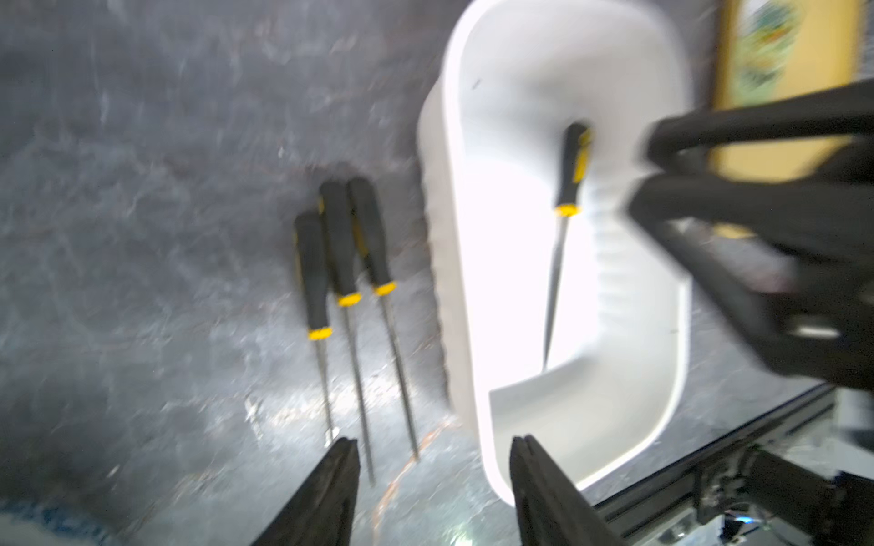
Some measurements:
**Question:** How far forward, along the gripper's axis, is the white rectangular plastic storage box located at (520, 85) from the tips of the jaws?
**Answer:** 17.2cm or so.

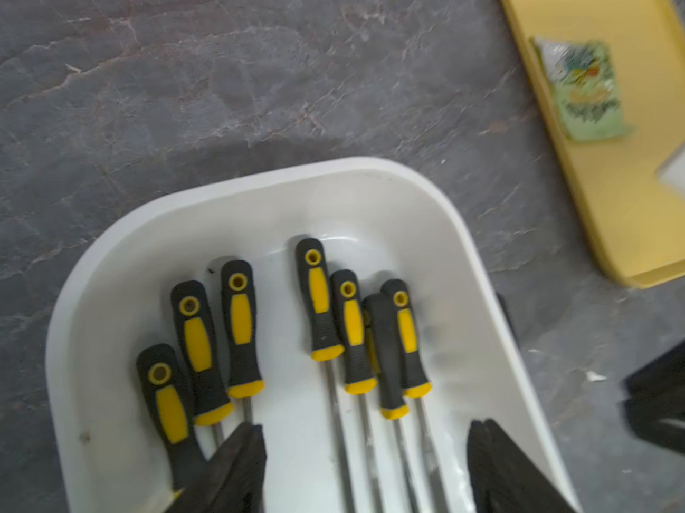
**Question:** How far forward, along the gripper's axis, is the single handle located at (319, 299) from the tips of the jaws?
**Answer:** 9.1cm or so.

